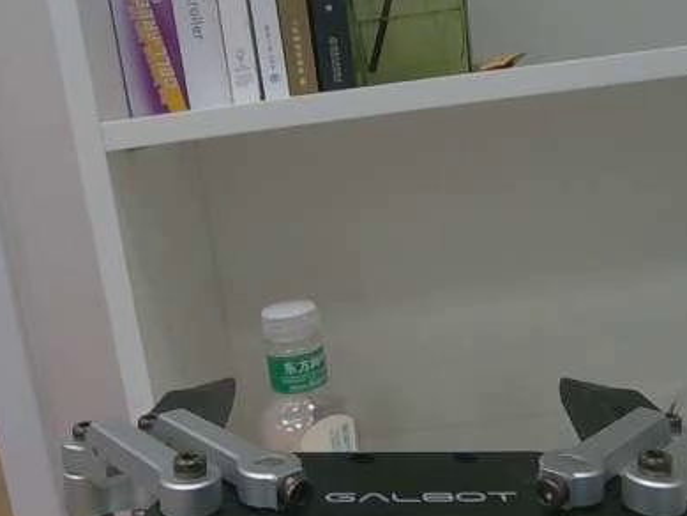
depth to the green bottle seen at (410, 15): 520mm
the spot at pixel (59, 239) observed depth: 701mm
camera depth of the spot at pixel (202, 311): 622mm
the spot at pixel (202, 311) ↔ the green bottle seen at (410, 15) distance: 309mm
